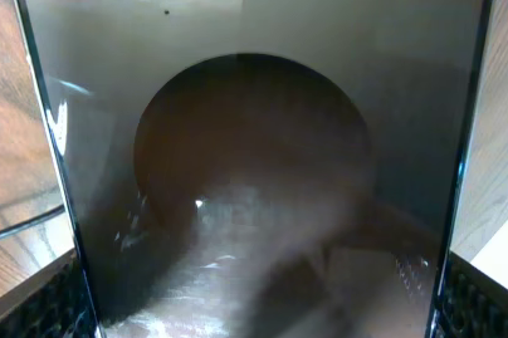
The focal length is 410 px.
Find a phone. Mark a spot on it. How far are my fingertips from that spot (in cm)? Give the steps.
Where the fingertips would meet: at (269, 272), depth ≈ 9.5 cm
Phone: at (254, 32), depth ≈ 7.3 cm
Forward = object depth − fingertip depth = 7.3 − 9.5 = -2.2 cm
Right of the fingertips ≈ -0.2 cm
Down from the fingertips ≈ -5.1 cm
Total distance = √(forward² + right² + down²) = √((-2.2)² + (-0.2)² + (-5.1)²) = 5.6 cm
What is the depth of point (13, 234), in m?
0.273
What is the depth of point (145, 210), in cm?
8.5
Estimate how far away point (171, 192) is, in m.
0.083
